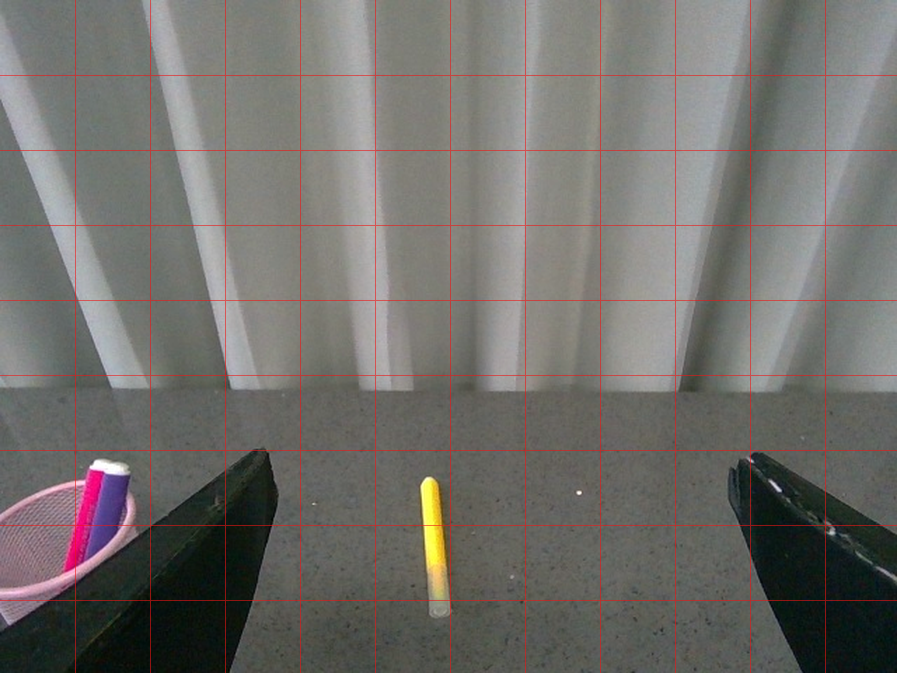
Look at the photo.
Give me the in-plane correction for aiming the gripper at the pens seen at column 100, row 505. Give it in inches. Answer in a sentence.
You point straight at the pens seen at column 100, row 505 after moving 9.3 inches left and 8.0 inches down.
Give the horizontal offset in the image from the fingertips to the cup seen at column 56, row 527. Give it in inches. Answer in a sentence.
The TCP must translate sideways to align with the cup seen at column 56, row 527, by 11.0 inches left.
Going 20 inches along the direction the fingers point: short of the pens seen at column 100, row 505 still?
no
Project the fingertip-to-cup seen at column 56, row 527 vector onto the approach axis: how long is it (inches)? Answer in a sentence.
The approach depth from the fingertips to the cup seen at column 56, row 527 is about 7.5 inches.
